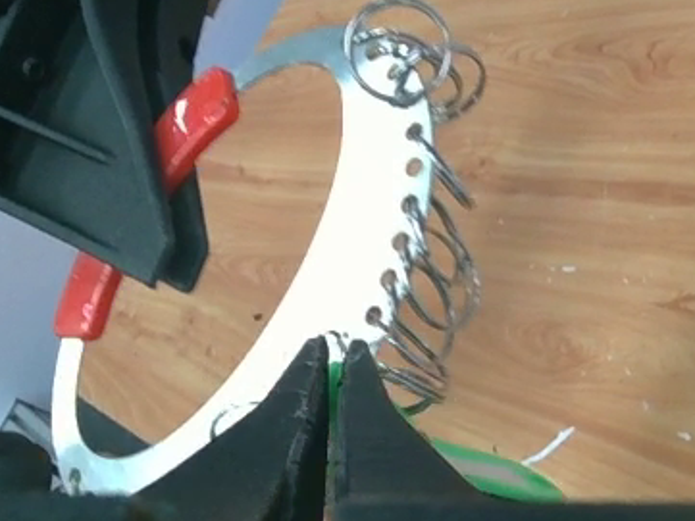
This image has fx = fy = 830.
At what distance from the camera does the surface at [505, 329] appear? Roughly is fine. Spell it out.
Four hundred eighty-two millimetres

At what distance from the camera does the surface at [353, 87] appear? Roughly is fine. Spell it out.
One hundred eighty-three millimetres

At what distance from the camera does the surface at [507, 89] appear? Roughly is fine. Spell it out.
Five hundred eighty-nine millimetres

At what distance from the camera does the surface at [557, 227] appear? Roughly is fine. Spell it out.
Four hundred ninety-six millimetres

